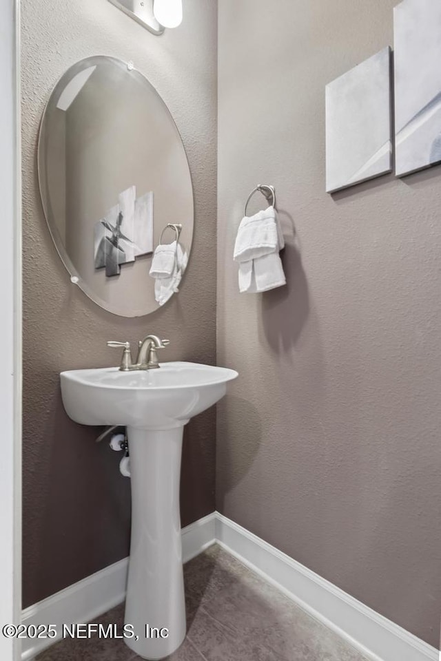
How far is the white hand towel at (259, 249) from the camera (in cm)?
125.2
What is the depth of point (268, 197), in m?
1.312
